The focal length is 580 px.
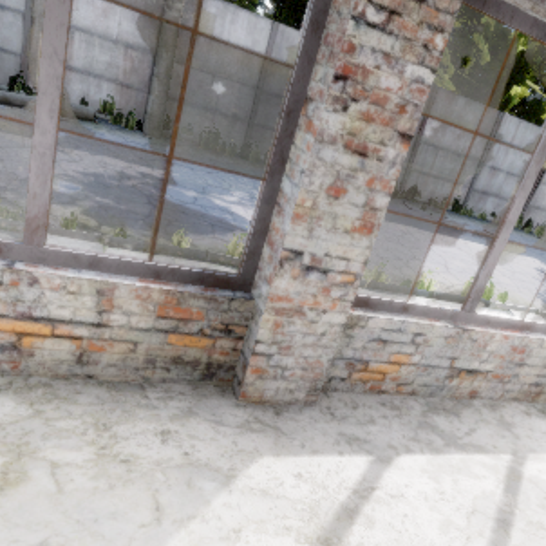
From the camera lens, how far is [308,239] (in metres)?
3.63

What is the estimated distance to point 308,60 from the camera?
3.52m

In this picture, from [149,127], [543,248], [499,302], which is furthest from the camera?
[543,248]

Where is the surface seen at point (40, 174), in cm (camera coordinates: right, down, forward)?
(-119, -49, 342)

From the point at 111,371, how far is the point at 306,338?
50.0 inches

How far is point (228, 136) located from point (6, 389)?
51.4 ft

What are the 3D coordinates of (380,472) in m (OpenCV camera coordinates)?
(0.72, 1.34, 3.65)

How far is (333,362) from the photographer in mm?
4348

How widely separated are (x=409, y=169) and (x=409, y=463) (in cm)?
1788

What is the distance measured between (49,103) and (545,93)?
30862 mm

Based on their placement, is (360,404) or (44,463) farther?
(360,404)

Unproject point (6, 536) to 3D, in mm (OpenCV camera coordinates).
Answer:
(-1148, 1171, 2629)

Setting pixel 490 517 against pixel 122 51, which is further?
pixel 122 51

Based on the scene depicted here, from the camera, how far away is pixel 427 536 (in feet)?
10.4

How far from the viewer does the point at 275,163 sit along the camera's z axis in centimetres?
372

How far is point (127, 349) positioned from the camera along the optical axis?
385cm

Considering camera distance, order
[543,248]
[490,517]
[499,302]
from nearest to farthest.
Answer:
1. [490,517]
2. [499,302]
3. [543,248]

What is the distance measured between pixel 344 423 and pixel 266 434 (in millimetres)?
655

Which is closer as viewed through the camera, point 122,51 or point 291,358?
point 291,358

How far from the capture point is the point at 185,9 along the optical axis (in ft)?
55.5

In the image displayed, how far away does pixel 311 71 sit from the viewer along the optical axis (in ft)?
11.6

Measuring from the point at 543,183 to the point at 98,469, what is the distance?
22843mm

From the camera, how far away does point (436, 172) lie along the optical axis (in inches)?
824
